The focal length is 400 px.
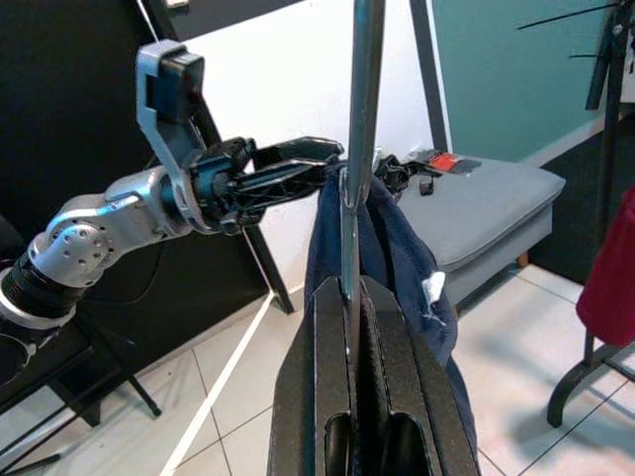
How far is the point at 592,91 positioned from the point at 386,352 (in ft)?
2.36

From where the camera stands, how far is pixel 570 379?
34.18 inches

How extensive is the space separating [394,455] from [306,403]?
0.055ft

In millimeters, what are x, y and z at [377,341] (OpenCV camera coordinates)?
(11, 21, 76)

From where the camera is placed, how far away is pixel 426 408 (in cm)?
6.5

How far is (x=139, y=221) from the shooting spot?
306 mm

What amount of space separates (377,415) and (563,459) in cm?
106.4

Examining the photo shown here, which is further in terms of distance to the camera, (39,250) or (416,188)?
(416,188)

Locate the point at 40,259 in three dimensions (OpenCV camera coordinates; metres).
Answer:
(-0.215, 0.022, 0.310)

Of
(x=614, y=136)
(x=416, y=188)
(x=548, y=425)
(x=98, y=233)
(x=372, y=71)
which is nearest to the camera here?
(x=372, y=71)

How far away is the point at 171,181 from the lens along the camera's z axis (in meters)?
0.30

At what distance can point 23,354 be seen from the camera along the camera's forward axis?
1.113 feet

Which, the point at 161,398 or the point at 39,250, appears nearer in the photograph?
the point at 39,250

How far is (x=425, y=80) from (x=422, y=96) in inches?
1.98

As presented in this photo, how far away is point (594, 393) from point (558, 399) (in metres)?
0.14

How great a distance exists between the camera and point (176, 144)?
11.30 inches

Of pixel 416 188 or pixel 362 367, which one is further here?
pixel 416 188

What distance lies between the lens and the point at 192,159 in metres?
0.30

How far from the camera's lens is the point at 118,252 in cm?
32.3

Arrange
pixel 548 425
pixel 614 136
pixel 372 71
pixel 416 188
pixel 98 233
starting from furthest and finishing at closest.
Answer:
1. pixel 416 188
2. pixel 548 425
3. pixel 614 136
4. pixel 98 233
5. pixel 372 71

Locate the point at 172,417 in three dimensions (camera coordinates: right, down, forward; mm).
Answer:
(-442, 564, 1206)

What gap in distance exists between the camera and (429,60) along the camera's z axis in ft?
4.32
